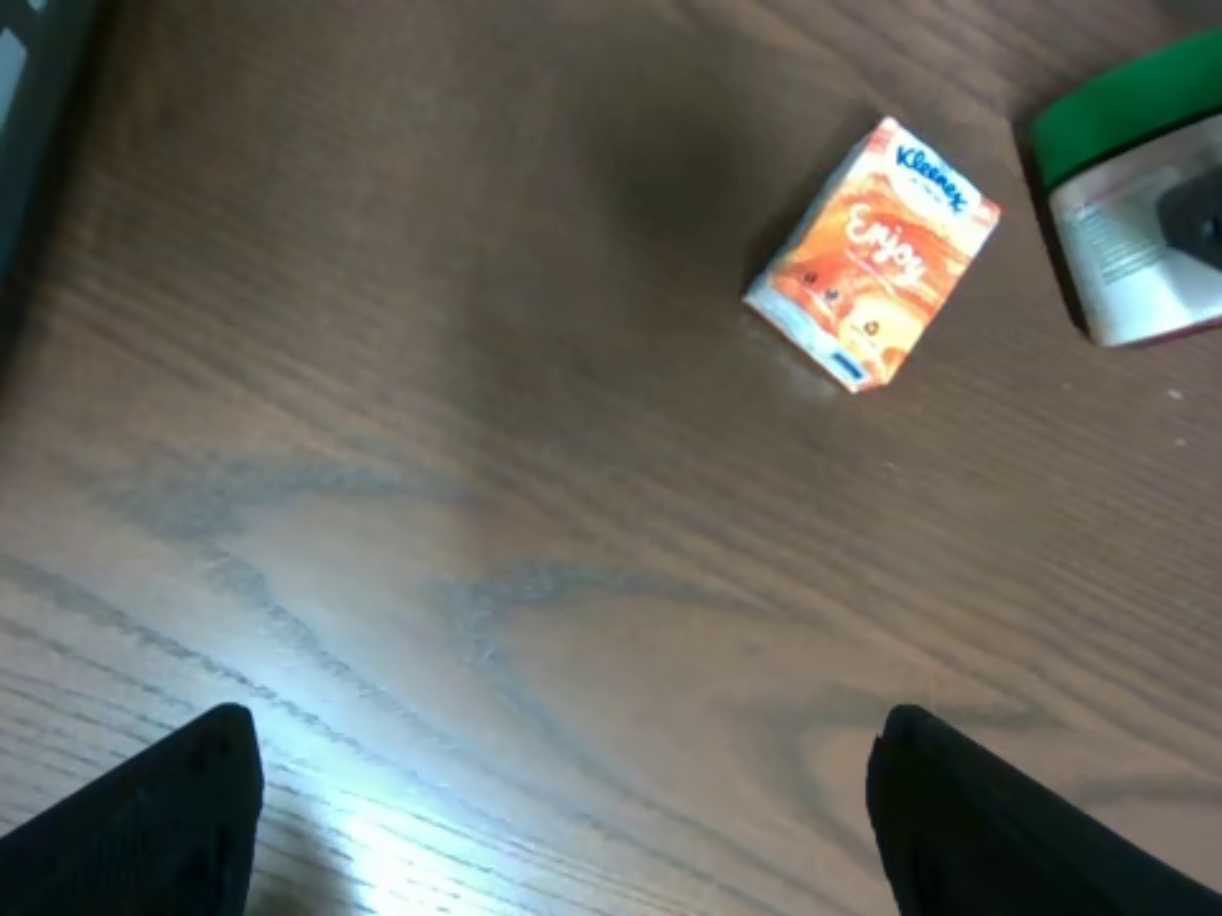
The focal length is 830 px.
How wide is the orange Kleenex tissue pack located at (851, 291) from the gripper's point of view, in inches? Around 2.0in
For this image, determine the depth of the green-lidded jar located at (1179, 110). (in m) Around 0.251m
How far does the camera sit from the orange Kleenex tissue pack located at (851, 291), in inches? Around 10.1in
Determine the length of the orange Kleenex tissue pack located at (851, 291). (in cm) Around 7.5cm
